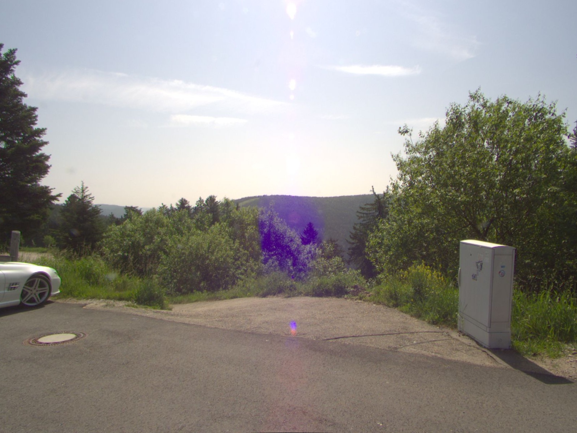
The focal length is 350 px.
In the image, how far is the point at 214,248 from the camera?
49.2ft

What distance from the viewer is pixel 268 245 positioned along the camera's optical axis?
18.6m

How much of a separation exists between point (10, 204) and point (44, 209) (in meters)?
1.44

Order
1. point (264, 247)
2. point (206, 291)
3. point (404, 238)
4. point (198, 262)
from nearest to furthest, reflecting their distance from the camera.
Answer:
1. point (404, 238)
2. point (206, 291)
3. point (198, 262)
4. point (264, 247)

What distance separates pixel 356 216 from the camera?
61701 millimetres

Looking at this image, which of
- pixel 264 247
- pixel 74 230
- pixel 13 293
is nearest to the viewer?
pixel 13 293

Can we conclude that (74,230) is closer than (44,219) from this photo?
No

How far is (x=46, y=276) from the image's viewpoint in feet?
23.6

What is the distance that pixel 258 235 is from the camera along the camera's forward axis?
64.7ft

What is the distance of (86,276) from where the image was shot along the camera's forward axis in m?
9.41

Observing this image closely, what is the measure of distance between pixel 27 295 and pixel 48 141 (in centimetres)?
1491

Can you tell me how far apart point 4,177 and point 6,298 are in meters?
13.3

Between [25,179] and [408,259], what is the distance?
17889 mm

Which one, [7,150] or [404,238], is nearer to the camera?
[404,238]

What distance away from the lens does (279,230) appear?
1806 cm

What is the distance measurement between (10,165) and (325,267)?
52.7ft

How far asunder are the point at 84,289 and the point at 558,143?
12.9 m

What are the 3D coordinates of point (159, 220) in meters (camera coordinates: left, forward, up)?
(8.80, 24.13, -0.28)

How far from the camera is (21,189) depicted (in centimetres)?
1680

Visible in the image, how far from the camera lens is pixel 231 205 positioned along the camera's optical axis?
19025 mm

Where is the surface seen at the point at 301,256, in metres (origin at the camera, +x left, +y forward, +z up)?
(-0.74, 19.57, -2.16)

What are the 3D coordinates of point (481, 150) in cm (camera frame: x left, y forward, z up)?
(-536, 983, 175)

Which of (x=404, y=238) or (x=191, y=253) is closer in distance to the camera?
(x=404, y=238)
